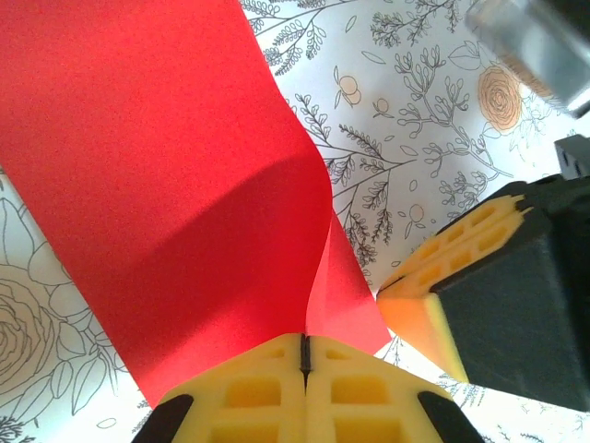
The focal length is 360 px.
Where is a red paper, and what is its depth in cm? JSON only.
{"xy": [159, 157], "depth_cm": 12.7}
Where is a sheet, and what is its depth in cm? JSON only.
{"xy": [418, 131], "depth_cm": 18.1}
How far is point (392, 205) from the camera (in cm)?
17.2
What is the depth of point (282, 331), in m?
0.143
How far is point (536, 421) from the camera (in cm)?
21.2
